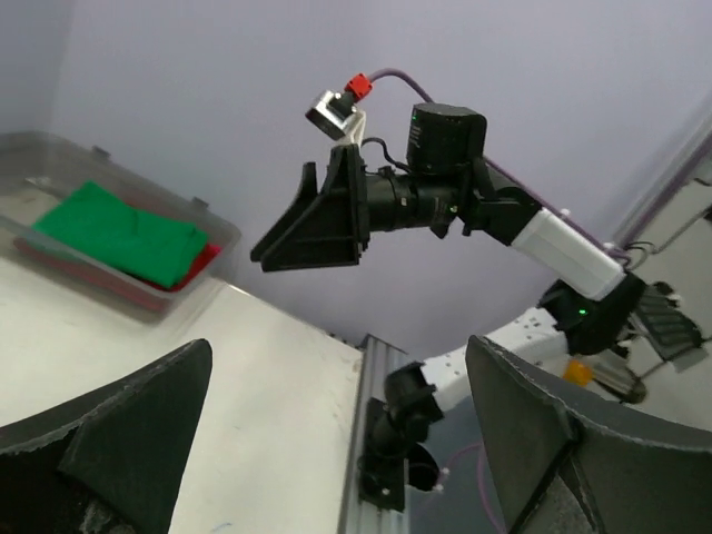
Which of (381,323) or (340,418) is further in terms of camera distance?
(381,323)

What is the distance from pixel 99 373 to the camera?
1.773ft

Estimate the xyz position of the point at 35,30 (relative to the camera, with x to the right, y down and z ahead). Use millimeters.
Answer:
(-523, -382, 685)

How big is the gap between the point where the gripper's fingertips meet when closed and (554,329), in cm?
45.9

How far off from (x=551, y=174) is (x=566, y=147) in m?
0.05

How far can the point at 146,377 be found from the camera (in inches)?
4.15

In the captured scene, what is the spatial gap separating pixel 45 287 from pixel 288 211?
0.42m

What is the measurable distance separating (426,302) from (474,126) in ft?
1.77

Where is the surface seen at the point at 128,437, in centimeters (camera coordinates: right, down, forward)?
(-5.1, 3.6, 9.4)

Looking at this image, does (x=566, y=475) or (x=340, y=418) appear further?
(x=340, y=418)

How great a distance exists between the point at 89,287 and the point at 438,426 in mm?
629

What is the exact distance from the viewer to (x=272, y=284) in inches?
35.92

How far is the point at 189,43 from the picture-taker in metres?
0.75

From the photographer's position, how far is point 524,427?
0.10 m

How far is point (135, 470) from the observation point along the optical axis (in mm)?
96

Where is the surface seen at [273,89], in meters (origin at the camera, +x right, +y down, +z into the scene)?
(-0.161, -0.324, 0.772)

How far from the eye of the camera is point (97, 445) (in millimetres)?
82

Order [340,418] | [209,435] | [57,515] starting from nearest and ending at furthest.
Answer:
[57,515], [209,435], [340,418]

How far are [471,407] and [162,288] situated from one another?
642 millimetres

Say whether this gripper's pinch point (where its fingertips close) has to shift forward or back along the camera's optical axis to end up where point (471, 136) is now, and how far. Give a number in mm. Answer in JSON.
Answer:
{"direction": "forward", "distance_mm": 259}

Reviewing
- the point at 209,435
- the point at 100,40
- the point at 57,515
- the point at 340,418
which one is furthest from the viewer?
the point at 100,40

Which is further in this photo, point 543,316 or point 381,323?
point 381,323

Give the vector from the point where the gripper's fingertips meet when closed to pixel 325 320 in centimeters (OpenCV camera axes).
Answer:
(-7.3, 8.4, 78.6)

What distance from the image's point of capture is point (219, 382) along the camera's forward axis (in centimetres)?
62.8

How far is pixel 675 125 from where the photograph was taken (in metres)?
0.72

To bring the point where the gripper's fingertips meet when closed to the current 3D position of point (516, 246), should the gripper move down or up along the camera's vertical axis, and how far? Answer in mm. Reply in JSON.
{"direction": "up", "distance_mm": 50}

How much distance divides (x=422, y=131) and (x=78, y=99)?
73.4 centimetres
